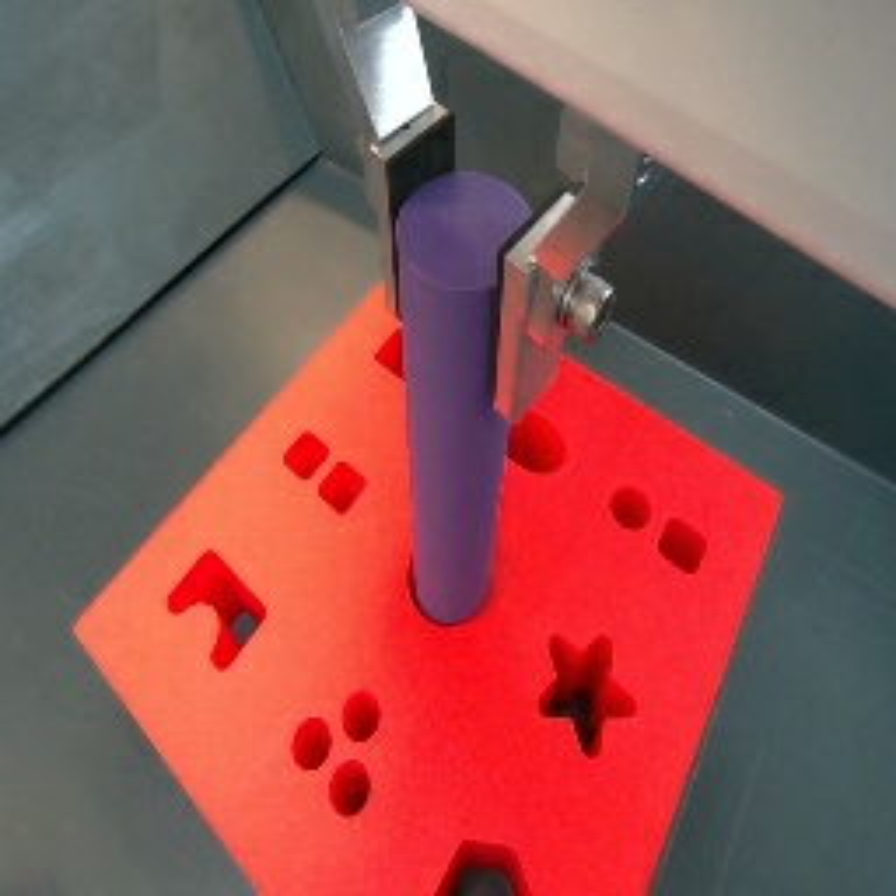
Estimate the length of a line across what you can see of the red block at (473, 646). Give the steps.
Actual size ≈ 24.3 cm
Edge pixels: (153, 536), (706, 727)
Size in the image = √((706 - 153)² + (727 - 536)²) = 585 px
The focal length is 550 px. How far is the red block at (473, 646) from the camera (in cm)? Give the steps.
Depth = focal length × actual size / size in the image = 550 × 24.3 / 585 = 22.8 cm
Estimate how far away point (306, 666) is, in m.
0.221
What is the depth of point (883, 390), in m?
0.288
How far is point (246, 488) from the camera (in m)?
0.262
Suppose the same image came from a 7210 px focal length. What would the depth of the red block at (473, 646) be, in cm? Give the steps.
Depth = focal length × actual size / size in the image = 7210 × 24.3 / 585 = 299.5 cm
